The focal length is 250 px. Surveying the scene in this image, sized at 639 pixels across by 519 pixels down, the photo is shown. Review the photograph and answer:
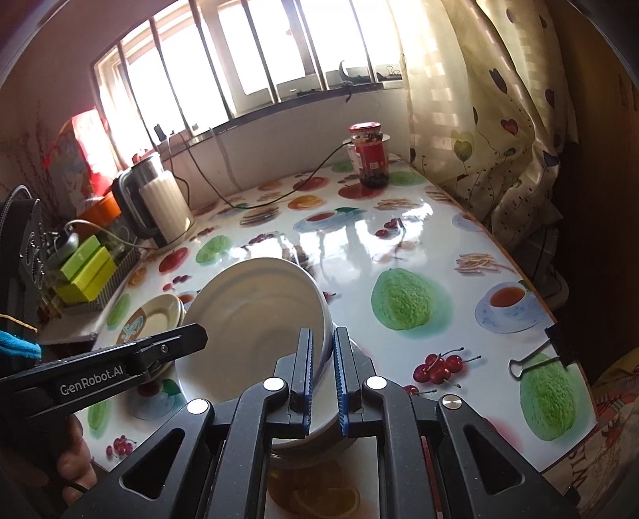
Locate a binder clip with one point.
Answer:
(538, 357)

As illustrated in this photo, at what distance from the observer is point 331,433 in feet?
0.440

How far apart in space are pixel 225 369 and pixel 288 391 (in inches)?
3.91

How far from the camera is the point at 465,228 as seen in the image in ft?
1.047

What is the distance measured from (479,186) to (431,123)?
189 millimetres

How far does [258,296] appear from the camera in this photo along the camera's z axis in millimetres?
161

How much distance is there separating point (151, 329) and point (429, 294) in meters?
0.381

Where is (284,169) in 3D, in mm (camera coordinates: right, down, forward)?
(-101, -302, 682)

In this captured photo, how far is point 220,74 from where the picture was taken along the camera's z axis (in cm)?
50.0

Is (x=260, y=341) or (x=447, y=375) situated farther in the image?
(x=447, y=375)

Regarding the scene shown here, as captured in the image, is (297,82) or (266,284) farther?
(297,82)

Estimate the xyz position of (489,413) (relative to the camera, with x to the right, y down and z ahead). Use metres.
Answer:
(0.143, 0.119, 0.143)

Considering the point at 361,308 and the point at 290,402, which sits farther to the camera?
the point at 361,308

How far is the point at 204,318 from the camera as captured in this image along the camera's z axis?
15.9 cm

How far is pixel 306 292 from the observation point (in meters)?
0.146

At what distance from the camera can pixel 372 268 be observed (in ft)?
1.026

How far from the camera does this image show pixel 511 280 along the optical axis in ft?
0.751

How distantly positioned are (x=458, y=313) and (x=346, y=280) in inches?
5.62
